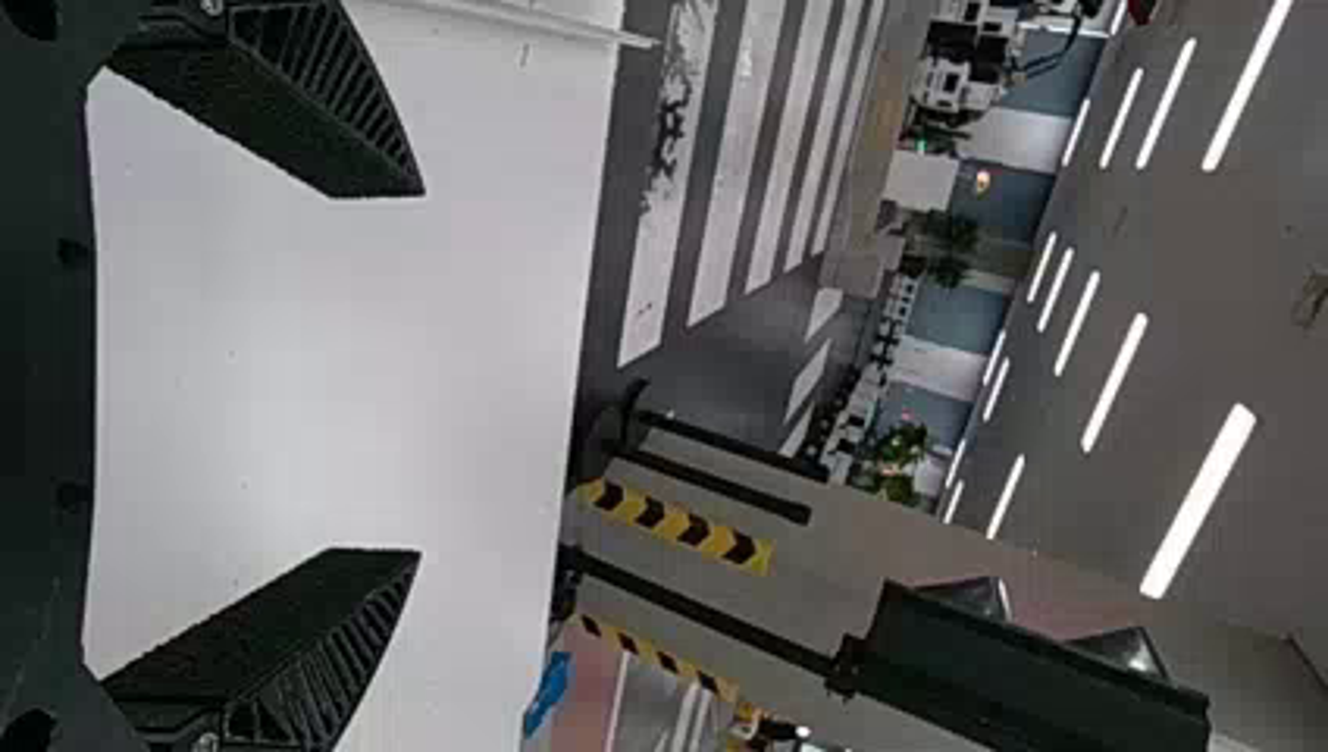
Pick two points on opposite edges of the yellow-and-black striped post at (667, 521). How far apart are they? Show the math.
Physical size ≈ 79.2 cm
Edge pixels: (582, 488), (768, 561)
Apparent size = sqrt((768 - 582)^2 + (561 - 488)^2) = 200 px
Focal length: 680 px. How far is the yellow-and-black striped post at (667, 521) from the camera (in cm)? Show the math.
Depth = focal length * physical size / apparent size = 680 * 79.2 / 200 = 269.3 cm
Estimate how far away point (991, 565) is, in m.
2.766
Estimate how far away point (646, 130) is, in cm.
236.1
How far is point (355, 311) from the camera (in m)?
0.422
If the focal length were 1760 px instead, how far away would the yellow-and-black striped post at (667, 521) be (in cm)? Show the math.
Depth = focal length * physical size / apparent size = 1760 * 79.2 / 200 = 697.0 cm
